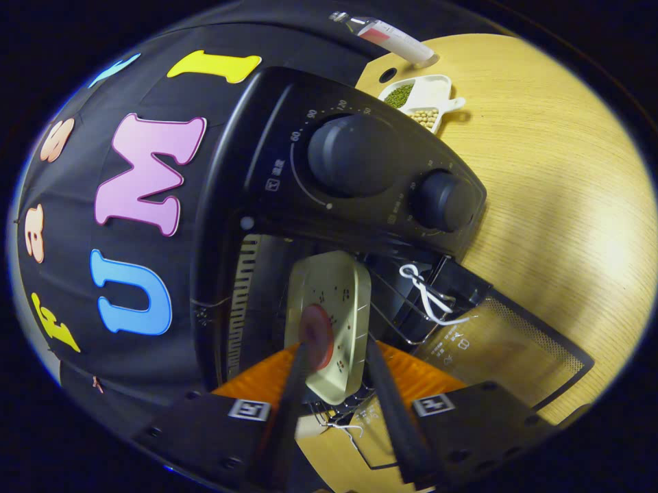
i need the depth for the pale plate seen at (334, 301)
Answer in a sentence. In this image, the depth of the pale plate seen at (334, 301) is roughly 0.19 metres.
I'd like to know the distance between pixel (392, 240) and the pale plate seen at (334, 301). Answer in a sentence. Taking depth into account, pixel (392, 240) and the pale plate seen at (334, 301) are 0.10 metres apart.
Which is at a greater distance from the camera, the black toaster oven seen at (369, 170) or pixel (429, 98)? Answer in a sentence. Looking at the black toaster oven seen at (369, 170) and pixel (429, 98), the one further back is pixel (429, 98).
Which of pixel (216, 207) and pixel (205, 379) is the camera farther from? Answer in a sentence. Comparing how far pixel (216, 207) and pixel (205, 379) are from the camera, the farther is pixel (205, 379).
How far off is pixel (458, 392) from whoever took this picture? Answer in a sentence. Pixel (458, 392) has a depth from the camera of 0.06 metres.
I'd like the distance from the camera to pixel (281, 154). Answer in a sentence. The distance between the lens and pixel (281, 154) is 0.07 metres.
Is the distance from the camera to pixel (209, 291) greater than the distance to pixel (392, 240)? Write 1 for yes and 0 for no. 0
